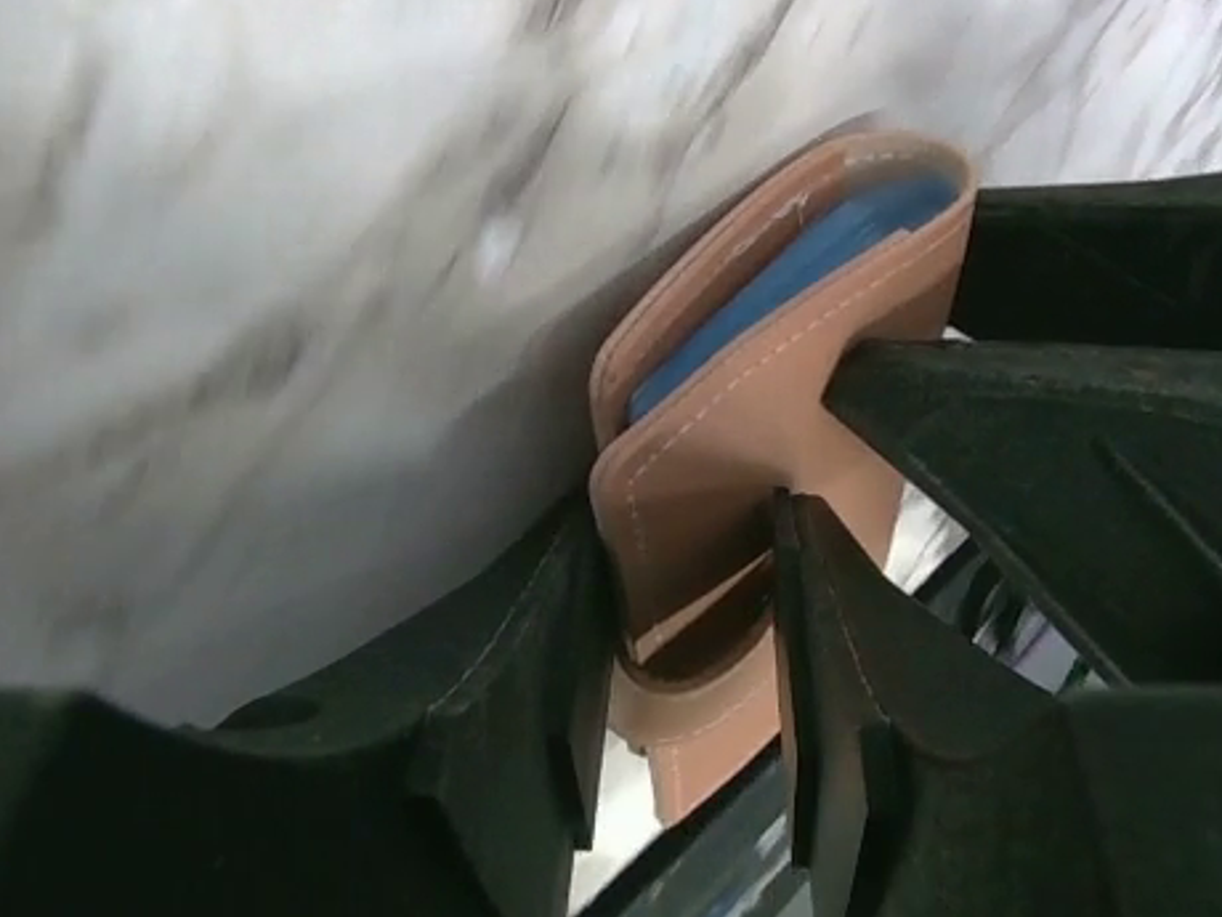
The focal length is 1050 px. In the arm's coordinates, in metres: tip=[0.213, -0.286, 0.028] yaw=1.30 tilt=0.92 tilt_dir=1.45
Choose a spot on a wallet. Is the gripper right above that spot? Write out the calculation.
Wallet: at (835, 253)
Going straight down, the gripper lands at: (695, 516)
Offset right in the picture ≈ 0.033 m
Offset up in the picture ≈ 0.028 m
Picture right, in the arm's axes = (cos(yaw), sin(yaw)) = (cos(1.30), sin(1.30)) = (0.267, 0.964)
Picture up, in the arm's axes = (-sin(yaw), cos(yaw)) = (-0.964, 0.267)
Move = offset right * picture right + offset up * picture up = 0.033 * (0.267, 0.964) + 0.028 * (-0.964, 0.267) = (-0.018, 0.039) m
Goal = tip + move = (0.213, -0.286) + (-0.018, 0.039) = (0.195, -0.247) m
Distance to move = sqrt((-0.018)^2 + 0.039^2) = 0.043 m
Lined up (within 0.02 m)? 0.043 >= 0.02, so no
